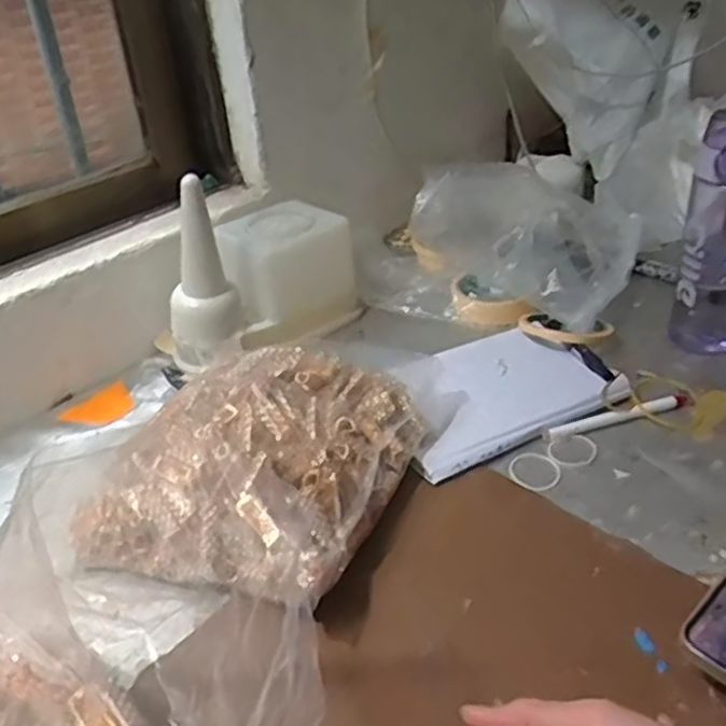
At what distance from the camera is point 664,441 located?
621 mm

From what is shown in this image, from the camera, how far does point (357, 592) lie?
0.515 m

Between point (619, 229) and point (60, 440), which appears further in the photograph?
point (619, 229)

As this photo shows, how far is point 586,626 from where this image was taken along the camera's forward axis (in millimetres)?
483

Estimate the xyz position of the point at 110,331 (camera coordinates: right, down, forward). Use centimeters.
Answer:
(-25.4, -3.2, 76.5)

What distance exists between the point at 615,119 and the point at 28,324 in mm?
750

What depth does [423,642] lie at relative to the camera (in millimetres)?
483

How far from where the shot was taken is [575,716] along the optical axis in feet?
1.077

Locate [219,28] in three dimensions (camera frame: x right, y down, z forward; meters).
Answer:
(-0.148, -0.345, 0.786)

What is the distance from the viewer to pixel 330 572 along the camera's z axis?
47.9 cm

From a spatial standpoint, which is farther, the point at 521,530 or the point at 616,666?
the point at 521,530

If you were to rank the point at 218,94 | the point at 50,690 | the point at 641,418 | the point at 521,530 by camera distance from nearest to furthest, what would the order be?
the point at 50,690 → the point at 521,530 → the point at 641,418 → the point at 218,94

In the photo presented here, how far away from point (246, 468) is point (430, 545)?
14.3cm

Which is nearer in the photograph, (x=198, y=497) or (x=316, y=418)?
(x=198, y=497)

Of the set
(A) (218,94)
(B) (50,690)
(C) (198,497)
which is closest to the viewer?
(B) (50,690)

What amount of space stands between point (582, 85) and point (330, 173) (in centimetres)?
35.7

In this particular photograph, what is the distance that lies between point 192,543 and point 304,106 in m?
0.556

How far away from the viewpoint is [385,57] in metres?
0.906

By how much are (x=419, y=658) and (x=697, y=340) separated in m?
0.451

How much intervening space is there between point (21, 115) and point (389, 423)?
2.299 ft

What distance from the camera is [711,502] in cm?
56.3

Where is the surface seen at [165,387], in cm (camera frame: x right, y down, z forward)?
(-19.3, 2.4, 74.3)

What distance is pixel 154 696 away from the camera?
1.535ft
